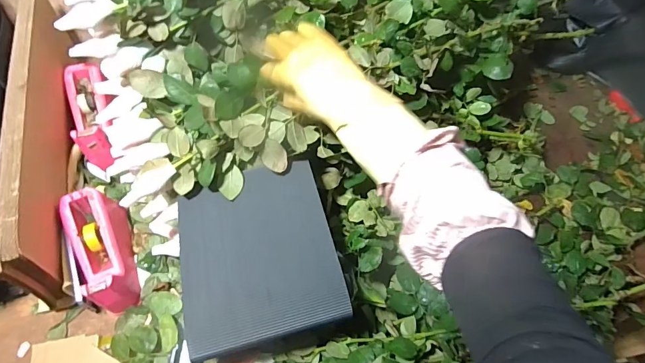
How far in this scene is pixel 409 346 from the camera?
0.540m

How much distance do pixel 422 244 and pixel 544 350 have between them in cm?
14.0

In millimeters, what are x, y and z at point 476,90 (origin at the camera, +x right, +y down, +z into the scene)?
(298, -176, 721)

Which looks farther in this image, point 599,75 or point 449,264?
point 599,75

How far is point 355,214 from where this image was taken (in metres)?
0.674

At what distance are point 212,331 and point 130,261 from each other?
0.300 meters

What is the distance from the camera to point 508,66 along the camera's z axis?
2.080 feet

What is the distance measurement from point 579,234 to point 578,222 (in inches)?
1.43

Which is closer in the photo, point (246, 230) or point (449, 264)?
point (449, 264)

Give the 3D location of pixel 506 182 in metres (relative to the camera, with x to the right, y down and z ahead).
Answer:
(0.389, 0.003, 0.790)

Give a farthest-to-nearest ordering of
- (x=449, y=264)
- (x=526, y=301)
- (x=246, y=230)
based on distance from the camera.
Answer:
(x=246, y=230), (x=449, y=264), (x=526, y=301)

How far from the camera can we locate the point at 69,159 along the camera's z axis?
2.416 ft

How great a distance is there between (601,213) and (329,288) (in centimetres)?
64.2

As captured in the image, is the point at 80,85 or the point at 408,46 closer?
the point at 408,46

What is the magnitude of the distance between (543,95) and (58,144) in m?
1.071

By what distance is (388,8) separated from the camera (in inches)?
23.48

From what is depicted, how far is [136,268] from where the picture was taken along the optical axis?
2.280 feet

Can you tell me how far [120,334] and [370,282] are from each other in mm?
427

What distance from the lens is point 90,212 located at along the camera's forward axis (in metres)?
0.656

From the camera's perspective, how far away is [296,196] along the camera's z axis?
586 mm

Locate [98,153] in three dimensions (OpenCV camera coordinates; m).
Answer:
(-0.432, -0.054, 0.738)

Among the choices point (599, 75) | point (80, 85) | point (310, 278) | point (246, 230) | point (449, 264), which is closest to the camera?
point (449, 264)

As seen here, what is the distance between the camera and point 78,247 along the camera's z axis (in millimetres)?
635
